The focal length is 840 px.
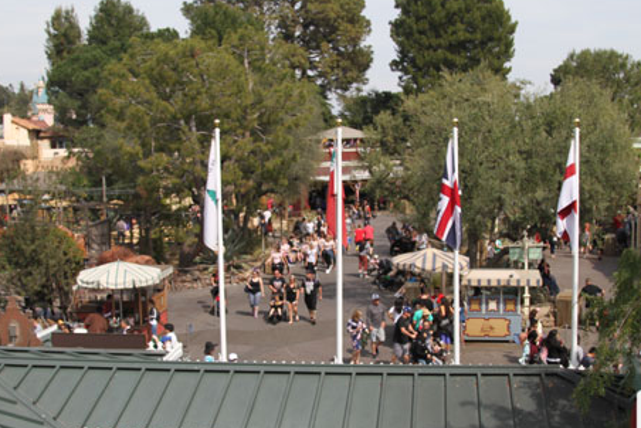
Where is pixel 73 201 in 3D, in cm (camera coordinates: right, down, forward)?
(-1074, -52, 3676)

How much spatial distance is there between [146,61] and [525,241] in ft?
53.8

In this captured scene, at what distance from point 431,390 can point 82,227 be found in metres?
25.8

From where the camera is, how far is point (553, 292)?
2505 cm

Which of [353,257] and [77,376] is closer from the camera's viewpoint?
[77,376]

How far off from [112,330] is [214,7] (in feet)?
134

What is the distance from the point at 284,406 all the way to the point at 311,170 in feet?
94.6

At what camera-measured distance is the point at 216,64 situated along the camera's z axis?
3031 cm

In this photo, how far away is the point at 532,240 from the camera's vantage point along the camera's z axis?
86.6 feet

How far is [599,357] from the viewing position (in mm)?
7998

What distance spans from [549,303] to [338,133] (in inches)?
479

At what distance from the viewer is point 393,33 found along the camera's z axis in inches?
2396

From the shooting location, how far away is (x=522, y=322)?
73.0 ft

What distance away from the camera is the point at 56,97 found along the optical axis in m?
65.8

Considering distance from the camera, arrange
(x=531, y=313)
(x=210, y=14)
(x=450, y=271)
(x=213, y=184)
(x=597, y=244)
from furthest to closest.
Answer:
(x=210, y=14)
(x=597, y=244)
(x=450, y=271)
(x=531, y=313)
(x=213, y=184)

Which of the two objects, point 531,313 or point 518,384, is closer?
point 518,384

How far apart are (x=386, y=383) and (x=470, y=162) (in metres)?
15.1

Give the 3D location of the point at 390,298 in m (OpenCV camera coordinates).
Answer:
(2.25, 2.71, 26.94)

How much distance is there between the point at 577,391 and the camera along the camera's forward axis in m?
8.42

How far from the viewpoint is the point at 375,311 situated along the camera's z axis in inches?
788

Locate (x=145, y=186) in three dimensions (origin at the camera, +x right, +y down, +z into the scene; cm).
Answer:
(-610, -96, 2946)

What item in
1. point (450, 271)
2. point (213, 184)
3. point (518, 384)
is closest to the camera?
point (518, 384)

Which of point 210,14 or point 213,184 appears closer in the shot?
point 213,184
